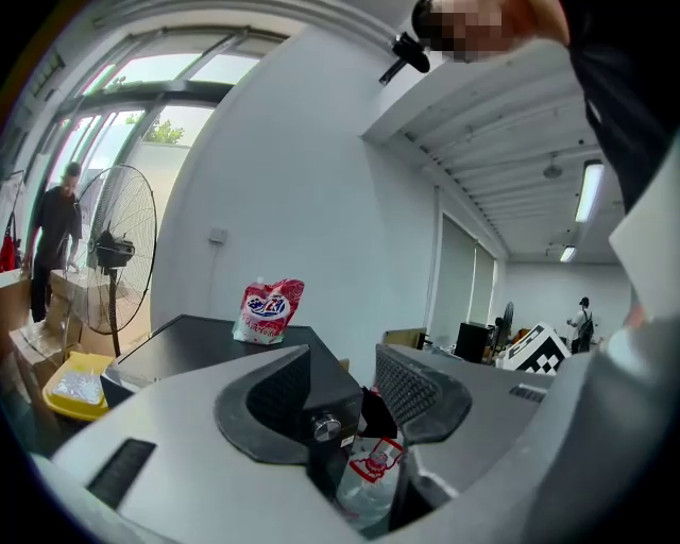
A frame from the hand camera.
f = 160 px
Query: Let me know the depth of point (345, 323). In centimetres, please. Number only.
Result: 118
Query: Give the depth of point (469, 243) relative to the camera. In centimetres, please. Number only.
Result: 266
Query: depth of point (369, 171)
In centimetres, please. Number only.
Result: 125
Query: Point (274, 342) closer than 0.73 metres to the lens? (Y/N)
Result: Y
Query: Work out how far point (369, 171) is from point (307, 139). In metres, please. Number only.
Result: 0.57
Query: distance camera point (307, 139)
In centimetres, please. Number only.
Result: 99
